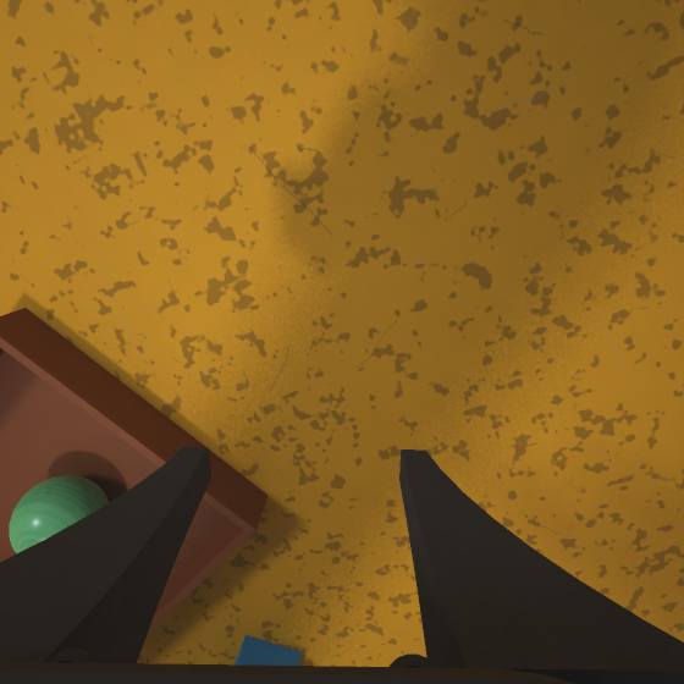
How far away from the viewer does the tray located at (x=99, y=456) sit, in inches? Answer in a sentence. The scene depth at the tray located at (x=99, y=456) is 10.0 inches.
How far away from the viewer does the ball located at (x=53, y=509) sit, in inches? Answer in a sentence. The scene depth at the ball located at (x=53, y=509) is 8.8 inches.
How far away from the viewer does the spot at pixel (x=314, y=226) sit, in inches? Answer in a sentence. The scene depth at the spot at pixel (x=314, y=226) is 8.4 inches.
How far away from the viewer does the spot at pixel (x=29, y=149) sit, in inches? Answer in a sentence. The scene depth at the spot at pixel (x=29, y=149) is 8.3 inches.
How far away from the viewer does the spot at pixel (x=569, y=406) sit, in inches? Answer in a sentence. The scene depth at the spot at pixel (x=569, y=406) is 9.1 inches.
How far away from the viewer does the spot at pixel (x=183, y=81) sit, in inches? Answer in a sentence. The scene depth at the spot at pixel (x=183, y=81) is 7.8 inches.
